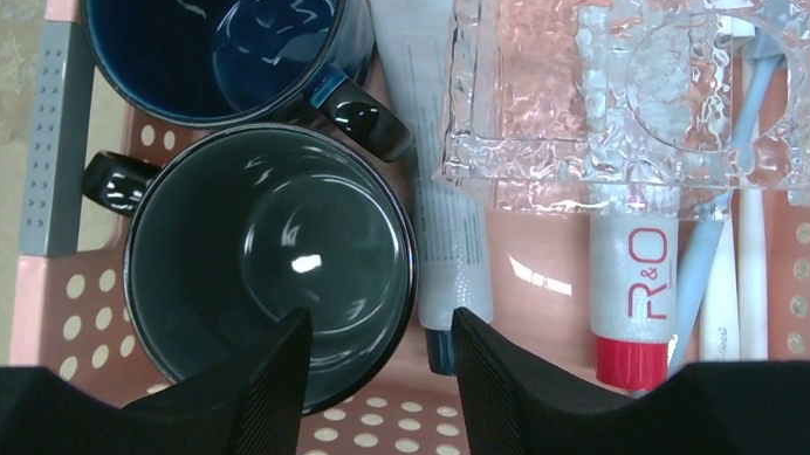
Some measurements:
### how far in front of the tool tip is the black mug seen at 270,242, along the approach
[a] 1.8 cm
[b] 0.9 cm
[c] 7.0 cm
[d] 3.6 cm
c

### Please estimate the fingertips' distance from the pink basket seen at 34,314.
[a] 11.7 cm
[b] 19.8 cm
a

### Lateral shift needed to align the end effector with the toothbrushes seen at 752,255?
[a] left: 15.5 cm
[b] right: 15.5 cm
b

